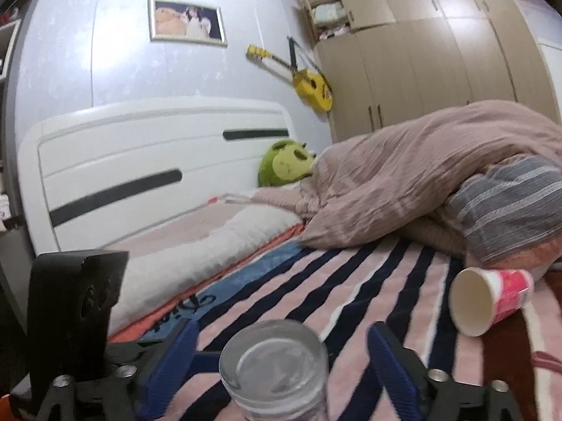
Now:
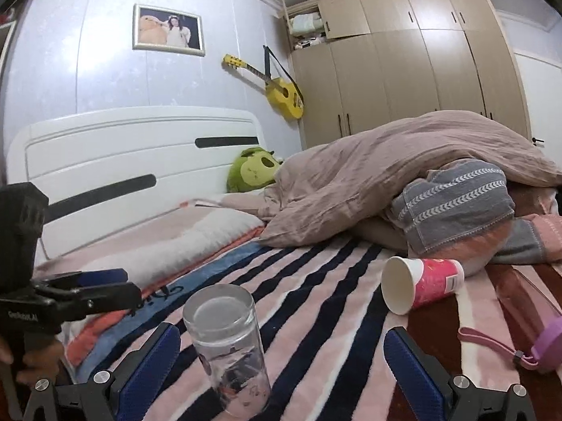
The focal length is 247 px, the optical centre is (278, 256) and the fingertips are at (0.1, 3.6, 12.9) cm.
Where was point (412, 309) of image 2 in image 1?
[488, 330]
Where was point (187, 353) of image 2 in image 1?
[223, 388]
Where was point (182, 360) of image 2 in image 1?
[217, 395]
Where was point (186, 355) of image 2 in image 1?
[221, 390]
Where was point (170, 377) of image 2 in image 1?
[204, 415]
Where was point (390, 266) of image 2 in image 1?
[463, 280]
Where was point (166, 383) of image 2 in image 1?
out of view
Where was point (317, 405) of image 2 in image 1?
out of view
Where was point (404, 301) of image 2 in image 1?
[481, 322]
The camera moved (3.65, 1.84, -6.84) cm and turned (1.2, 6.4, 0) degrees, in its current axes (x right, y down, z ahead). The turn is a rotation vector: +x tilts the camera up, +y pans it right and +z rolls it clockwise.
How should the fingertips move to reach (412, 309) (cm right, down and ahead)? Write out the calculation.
Match in image 1: (488, 330)
Lens distortion: too large to triangulate
Depth by eye ≈ 30.8 cm
Right of the camera ≈ 19.0 cm
Down from the camera ≈ 7.5 cm
From the fingertips = (right, down, depth) - fingertips = (19.0, 7.5, 30.8) - (0.1, 3.6, 12.9) = (18.9, 3.9, 17.9) cm
Is that point where the fingertips would close? no
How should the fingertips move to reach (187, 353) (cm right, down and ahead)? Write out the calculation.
Match in image 1: (223, 388)
Lens distortion: large, but it has little effect on this depth
With the camera's turn undone = (223, 388) rotated by (-1.2, -6.4, 0) degrees = (192, 399)
Shift in y = 399 - 353 = 46 px
Pixels from centre = 399 - 256 = 143 px
Depth = (focal length * move down - pixels from centre * move ahead) / shift = (247 * 1.84 - 143 * (-6.84)) / 46 = (454.48 - (-978.12)) / 46 = 1432.6 / 46 = 31.1 cm
Right of the camera ≈ -12.8 cm
Down from the camera ≈ 13.5 cm
From the fingertips = (right, down, depth) - fingertips = (-12.8, 13.5, 31.1) - (0.1, 3.6, 12.9) = (-12.9, 9.9, 18.2) cm
Is that point where the fingertips would close? no
